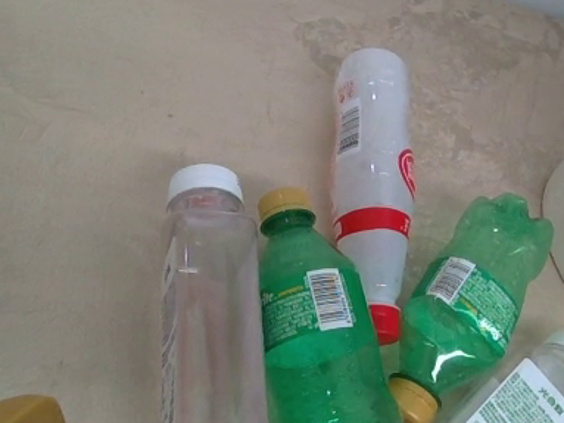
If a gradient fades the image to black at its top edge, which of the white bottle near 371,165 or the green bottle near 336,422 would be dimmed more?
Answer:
the white bottle
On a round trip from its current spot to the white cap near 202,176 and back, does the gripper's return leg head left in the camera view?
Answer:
no
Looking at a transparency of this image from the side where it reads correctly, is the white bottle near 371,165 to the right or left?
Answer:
right
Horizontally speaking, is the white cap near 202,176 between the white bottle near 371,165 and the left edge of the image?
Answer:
yes
